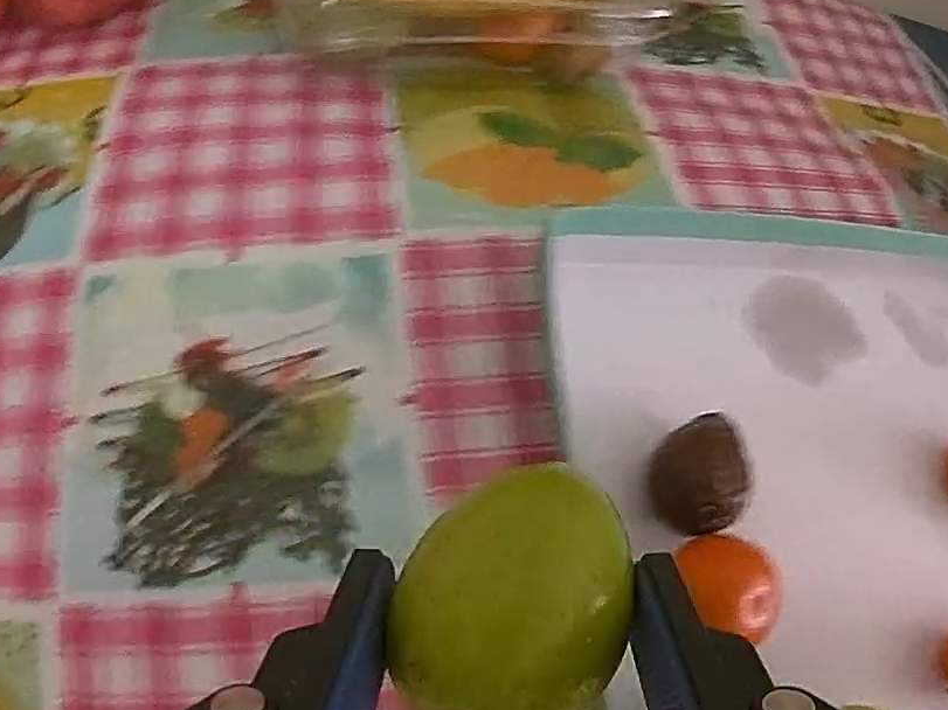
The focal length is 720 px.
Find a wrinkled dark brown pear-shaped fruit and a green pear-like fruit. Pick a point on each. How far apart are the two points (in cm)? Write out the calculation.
Wrinkled dark brown pear-shaped fruit: pixel (701, 472), depth: about 20.5 cm
Green pear-like fruit: pixel (513, 598), depth: about 9.4 cm
Difference across the image: about 5.7 cm
Depth difference = 20.5 - 9.4 = 11.1 cm
Total distance = sqrt(difference across the image^2 + depth difference^2) = sqrt(5.7^2 + 11.1^2) = 12.5 cm
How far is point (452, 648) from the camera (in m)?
0.093
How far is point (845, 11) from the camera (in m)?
0.425
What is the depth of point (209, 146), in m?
0.269
